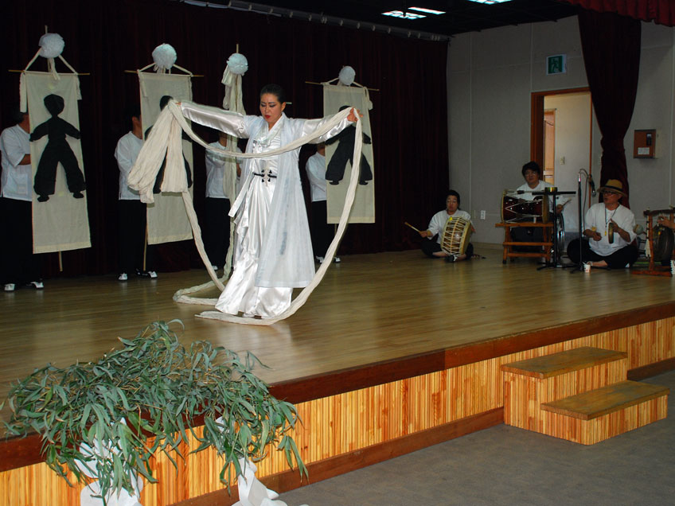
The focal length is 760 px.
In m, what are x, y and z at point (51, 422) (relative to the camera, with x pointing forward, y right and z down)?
(2.49, -0.93, 0.55)

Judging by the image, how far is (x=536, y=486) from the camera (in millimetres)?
3138

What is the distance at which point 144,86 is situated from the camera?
22.2 feet

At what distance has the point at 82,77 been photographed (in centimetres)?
702

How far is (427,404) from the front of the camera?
12.2 ft

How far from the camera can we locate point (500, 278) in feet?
22.3

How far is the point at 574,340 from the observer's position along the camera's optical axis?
4.55 m

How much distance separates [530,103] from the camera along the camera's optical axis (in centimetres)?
956

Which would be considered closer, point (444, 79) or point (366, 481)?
point (366, 481)

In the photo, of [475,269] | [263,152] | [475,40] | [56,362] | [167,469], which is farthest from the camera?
[475,40]

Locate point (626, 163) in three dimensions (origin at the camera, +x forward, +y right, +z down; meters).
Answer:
(8.60, 3.30, -1.02)

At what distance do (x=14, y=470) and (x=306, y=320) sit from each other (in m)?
2.38

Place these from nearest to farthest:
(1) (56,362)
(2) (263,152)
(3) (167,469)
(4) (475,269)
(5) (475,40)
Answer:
(3) (167,469) → (1) (56,362) → (2) (263,152) → (4) (475,269) → (5) (475,40)

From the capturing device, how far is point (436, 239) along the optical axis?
865 centimetres

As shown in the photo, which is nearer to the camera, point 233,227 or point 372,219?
point 233,227

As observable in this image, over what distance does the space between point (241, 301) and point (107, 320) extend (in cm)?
82

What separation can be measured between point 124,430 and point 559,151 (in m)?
9.56

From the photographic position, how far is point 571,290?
19.3 ft

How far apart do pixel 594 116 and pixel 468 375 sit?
5.98m

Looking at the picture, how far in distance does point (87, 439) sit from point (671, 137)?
24.7 feet

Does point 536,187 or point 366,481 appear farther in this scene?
point 536,187

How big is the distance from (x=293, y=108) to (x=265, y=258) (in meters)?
4.57

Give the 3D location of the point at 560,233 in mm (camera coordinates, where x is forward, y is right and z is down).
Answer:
(7952, 2350, -205)
